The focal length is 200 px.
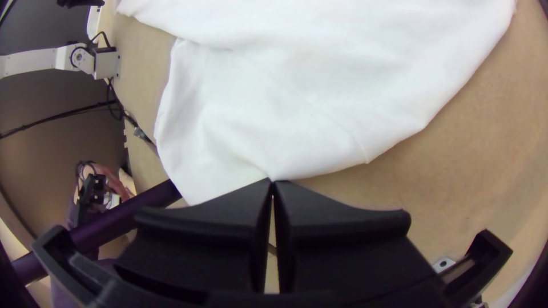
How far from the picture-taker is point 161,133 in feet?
0.560

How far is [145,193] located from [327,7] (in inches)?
9.64

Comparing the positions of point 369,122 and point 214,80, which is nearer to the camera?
point 369,122

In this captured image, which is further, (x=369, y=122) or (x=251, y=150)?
(x=251, y=150)

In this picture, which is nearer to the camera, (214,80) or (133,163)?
(214,80)

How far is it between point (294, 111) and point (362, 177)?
0.071 metres

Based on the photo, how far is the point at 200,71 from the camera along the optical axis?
15.9 cm

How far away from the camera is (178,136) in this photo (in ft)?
0.560

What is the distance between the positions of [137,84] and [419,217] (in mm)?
405

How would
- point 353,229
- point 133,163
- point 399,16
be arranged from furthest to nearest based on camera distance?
point 133,163, point 399,16, point 353,229

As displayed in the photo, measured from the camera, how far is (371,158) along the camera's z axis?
11.3 centimetres

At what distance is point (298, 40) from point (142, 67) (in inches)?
10.13

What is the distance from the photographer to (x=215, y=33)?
0.142 m

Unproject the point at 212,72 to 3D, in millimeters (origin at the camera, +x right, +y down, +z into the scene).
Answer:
(-52, -49, 154)

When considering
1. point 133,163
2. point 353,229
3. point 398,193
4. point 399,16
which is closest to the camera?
point 353,229

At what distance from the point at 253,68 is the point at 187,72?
7.1 cm

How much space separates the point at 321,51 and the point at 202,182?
0.474 ft

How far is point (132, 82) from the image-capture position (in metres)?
0.273

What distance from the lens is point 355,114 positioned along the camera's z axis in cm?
11.1

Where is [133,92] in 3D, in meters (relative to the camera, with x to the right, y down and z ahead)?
(-0.249, -0.068, 0.277)

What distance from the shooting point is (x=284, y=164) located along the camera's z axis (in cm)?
12.9

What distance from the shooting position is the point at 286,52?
123 mm

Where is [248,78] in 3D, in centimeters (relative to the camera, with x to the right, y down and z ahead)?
(-1.9, -3.8, 14.1)
